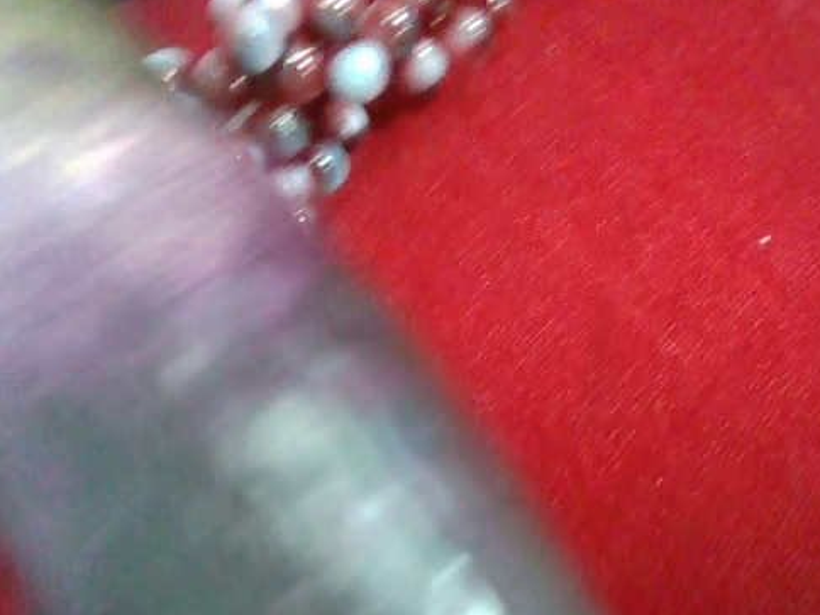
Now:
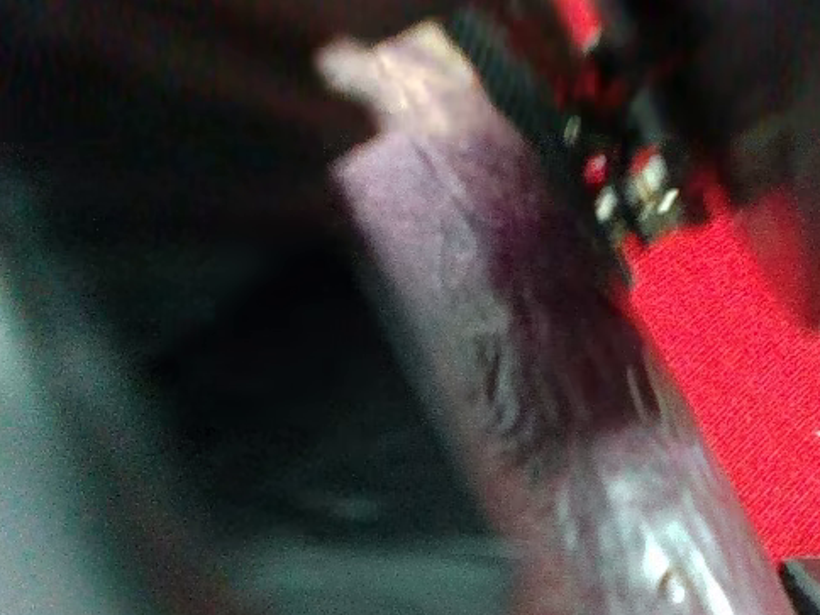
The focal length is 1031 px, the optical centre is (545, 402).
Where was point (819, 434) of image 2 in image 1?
[764, 241]
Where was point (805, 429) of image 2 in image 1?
[749, 239]
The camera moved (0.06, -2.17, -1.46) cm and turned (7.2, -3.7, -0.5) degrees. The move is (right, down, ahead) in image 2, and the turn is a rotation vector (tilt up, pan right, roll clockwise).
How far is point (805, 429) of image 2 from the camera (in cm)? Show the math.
In image 1: (749, 239)
Lens distortion: small
With the camera's turn undone = (749, 239) rotated by (-7.2, 3.7, 0.5) degrees = (817, 371)
Disparity in y = 371 - 429 = -58 px
Pixels from centre = 371 - 402 = -31 px
Depth = (focal length × move down - pixels from centre × move ahead) / disparity = (1031 × (-2.17) - (-31) × (-1.46)) / (-58) = (-2237.27 - 45.26) / (-58) = -2282.53 / (-58) = 39.4 cm
